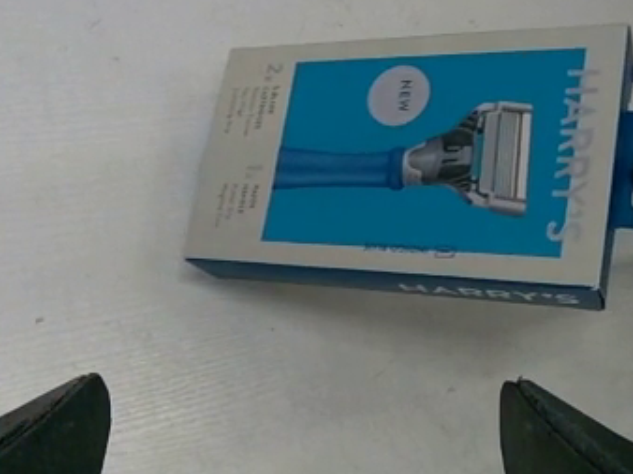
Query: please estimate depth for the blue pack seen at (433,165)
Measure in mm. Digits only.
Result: 308
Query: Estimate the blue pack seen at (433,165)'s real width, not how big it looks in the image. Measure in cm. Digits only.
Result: 11.4
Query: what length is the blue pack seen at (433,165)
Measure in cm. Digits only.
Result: 19.4
